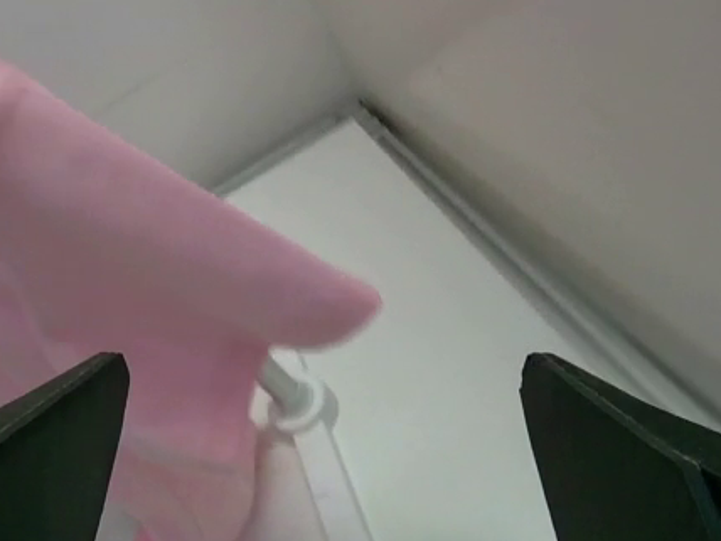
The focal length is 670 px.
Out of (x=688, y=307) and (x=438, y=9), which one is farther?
(x=438, y=9)

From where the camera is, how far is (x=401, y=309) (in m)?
0.63

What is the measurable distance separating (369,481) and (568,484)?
16.97 inches

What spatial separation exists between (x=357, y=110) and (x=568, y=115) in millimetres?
451

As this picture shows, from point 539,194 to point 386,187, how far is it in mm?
221

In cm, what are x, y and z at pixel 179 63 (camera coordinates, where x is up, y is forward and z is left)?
(24.1, 76.1, 21.1)

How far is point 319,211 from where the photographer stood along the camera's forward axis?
0.75 meters

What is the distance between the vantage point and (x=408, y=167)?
29.76 inches

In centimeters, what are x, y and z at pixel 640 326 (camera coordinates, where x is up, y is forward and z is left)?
(-4.4, 52.7, -22.0)

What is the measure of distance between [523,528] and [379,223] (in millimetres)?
343

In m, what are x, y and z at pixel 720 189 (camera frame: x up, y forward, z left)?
(0.042, 0.351, -0.188)

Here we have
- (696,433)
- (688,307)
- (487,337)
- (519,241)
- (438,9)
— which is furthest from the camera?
(519,241)

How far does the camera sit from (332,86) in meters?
0.86

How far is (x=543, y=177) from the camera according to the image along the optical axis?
52.7 centimetres

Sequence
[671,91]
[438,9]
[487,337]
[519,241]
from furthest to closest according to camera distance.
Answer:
[519,241], [487,337], [438,9], [671,91]

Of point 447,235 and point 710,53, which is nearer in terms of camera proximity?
point 710,53

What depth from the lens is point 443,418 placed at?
545mm

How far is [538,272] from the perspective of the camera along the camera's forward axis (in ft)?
2.02

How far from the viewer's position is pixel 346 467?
0.54 meters

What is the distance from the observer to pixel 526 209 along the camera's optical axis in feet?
1.96

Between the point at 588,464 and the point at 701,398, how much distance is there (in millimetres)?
448

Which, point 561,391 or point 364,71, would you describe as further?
point 364,71

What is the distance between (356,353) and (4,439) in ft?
1.72
